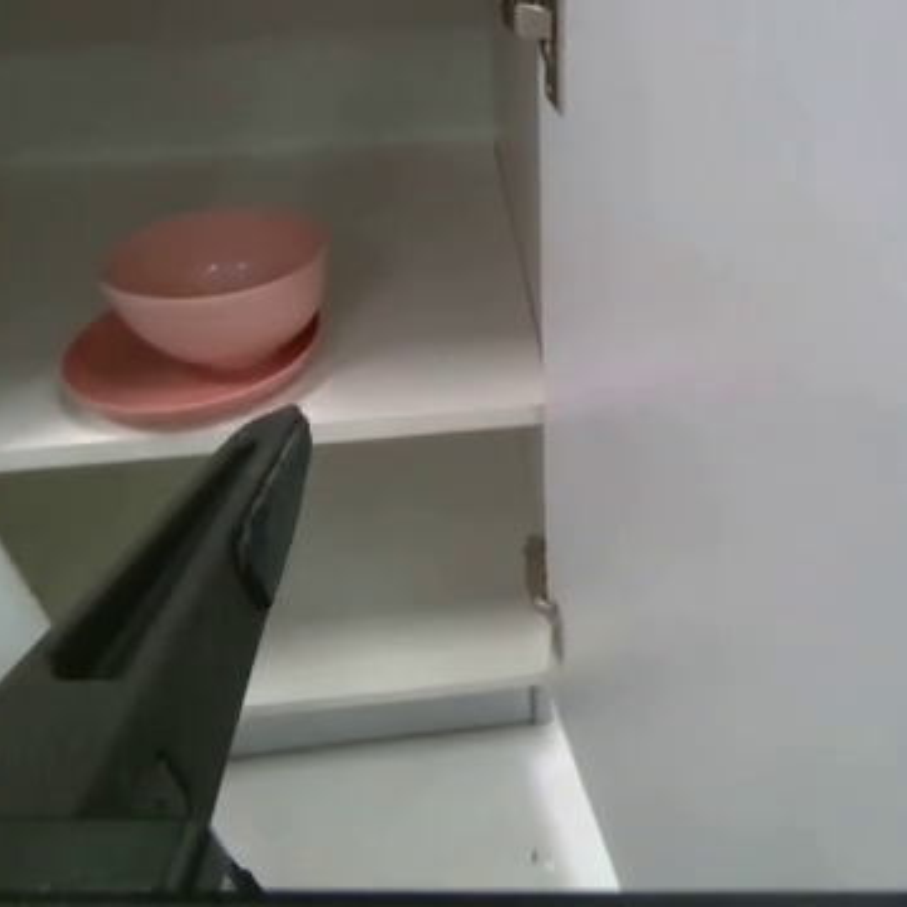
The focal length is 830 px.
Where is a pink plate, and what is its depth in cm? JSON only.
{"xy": [129, 381], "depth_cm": 50.6}
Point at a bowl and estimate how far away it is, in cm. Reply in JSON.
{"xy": [212, 275], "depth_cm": 56.6}
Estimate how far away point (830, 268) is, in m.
0.212
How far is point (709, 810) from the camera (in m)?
0.383
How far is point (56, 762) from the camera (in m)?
0.066
